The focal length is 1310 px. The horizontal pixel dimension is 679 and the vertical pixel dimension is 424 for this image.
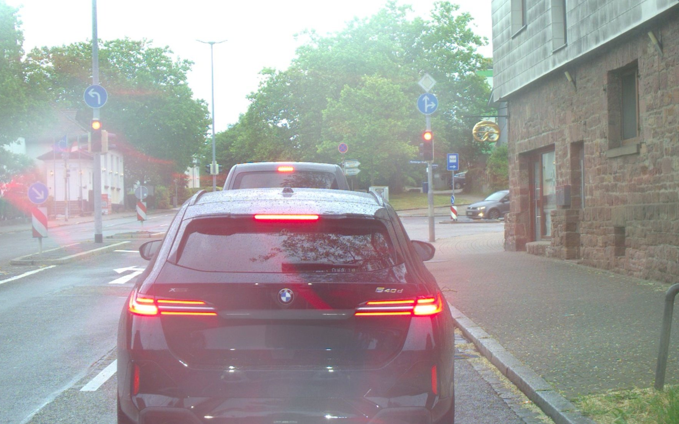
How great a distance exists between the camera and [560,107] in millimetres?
24322

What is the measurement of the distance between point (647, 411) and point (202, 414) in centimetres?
297

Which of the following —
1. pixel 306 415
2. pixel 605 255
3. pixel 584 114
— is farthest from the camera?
pixel 584 114

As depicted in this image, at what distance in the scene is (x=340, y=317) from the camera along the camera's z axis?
22.1 feet

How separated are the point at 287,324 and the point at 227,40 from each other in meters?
72.6

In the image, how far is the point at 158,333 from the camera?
659 centimetres

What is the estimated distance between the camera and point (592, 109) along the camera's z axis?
21899 mm

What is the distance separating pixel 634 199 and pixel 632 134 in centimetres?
123

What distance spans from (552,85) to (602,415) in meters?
17.2

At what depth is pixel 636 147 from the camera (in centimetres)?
2028

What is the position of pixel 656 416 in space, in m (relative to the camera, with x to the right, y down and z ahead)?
(1.89, 1.22, 7.84)

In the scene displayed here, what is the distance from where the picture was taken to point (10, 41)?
5864 centimetres

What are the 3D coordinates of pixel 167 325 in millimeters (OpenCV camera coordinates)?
(-872, 569, 6636)

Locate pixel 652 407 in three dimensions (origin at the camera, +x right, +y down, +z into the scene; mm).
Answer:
(1910, 1186, 8018)

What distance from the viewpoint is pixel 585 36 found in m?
21.3

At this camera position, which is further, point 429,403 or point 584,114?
point 584,114

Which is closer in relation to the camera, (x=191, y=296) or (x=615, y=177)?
(x=191, y=296)

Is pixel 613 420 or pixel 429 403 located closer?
pixel 429 403

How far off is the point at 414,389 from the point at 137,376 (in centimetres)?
140

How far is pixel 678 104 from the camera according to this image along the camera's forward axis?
684 inches

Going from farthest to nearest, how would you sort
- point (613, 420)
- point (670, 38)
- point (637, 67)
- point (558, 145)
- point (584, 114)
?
point (558, 145), point (584, 114), point (637, 67), point (670, 38), point (613, 420)

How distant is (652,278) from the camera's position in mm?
18380

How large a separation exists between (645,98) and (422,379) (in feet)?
46.2
